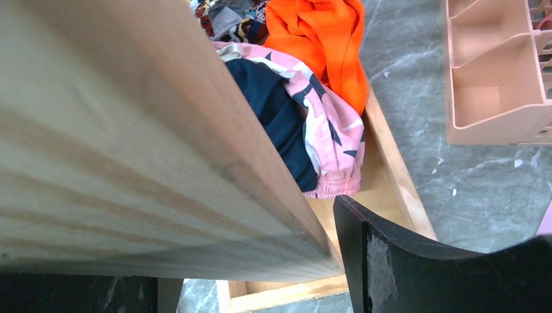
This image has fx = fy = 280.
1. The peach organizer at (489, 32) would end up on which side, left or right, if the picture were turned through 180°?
left
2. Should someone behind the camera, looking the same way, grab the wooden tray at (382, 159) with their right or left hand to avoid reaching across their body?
right
